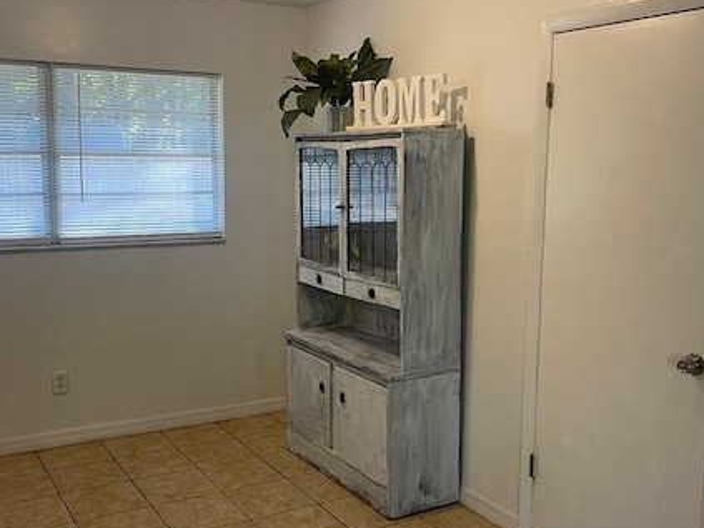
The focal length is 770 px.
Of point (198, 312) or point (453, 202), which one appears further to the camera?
point (198, 312)

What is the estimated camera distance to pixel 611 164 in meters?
2.75

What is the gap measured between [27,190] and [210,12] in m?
1.44

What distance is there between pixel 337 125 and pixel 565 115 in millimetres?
1749

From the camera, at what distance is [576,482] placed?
2.98 meters

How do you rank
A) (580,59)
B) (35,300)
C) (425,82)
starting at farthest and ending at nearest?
1. (35,300)
2. (425,82)
3. (580,59)

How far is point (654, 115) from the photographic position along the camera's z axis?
2.58m

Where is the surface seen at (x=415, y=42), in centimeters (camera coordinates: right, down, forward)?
(31, -109, 377)

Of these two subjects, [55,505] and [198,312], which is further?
[198,312]

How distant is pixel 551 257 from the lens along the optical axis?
3.04m

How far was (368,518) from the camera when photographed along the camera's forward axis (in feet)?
11.2

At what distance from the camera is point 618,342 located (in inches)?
109

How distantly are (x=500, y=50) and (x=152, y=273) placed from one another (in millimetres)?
2337

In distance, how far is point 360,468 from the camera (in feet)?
11.7

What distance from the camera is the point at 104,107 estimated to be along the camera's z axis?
4.24m

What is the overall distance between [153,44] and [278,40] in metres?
0.77

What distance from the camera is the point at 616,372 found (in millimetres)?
2789

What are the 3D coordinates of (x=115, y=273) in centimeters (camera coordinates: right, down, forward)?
(-133, 6, 432)

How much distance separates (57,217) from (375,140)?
1.89m

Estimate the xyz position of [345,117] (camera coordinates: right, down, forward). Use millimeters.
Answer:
(-39, -829, 4343)

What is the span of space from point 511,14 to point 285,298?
238 centimetres

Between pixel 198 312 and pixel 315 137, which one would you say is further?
pixel 198 312

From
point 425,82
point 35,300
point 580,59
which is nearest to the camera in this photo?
point 580,59
